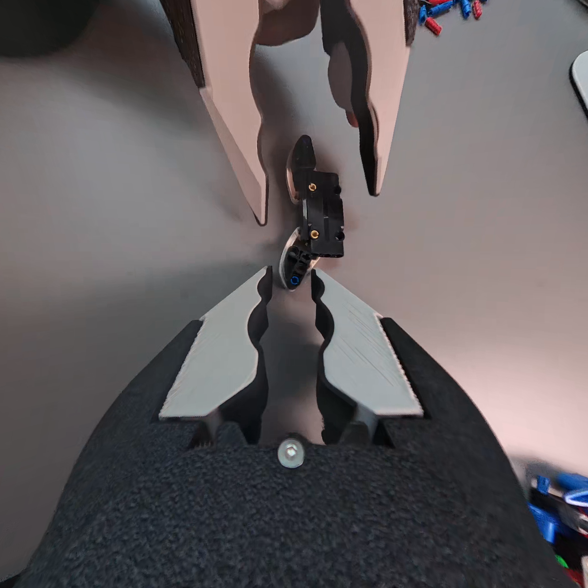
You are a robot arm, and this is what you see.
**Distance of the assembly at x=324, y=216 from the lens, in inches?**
I'd estimate 6.1 in.

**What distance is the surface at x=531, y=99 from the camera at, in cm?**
It's 20.3 cm away.

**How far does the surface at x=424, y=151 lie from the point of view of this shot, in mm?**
About 185 mm.

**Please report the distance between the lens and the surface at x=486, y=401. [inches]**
6.0 in or so.

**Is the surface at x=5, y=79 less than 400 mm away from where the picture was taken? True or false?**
true

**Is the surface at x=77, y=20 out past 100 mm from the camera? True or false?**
true

